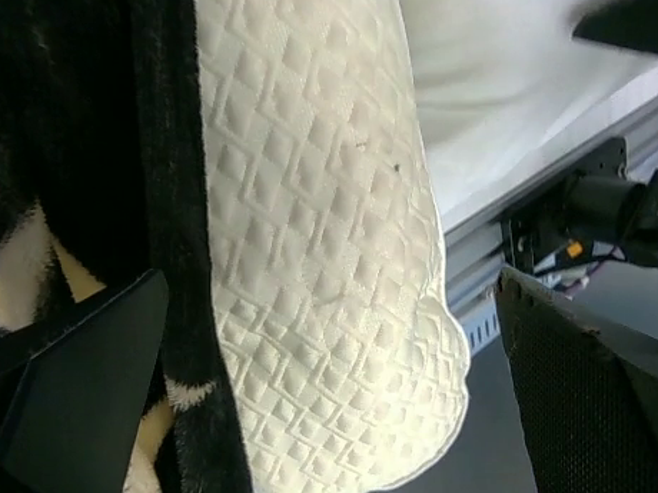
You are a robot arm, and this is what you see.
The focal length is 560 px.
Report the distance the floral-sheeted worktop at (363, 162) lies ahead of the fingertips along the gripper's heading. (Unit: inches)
not in frame

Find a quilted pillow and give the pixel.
(313, 226)

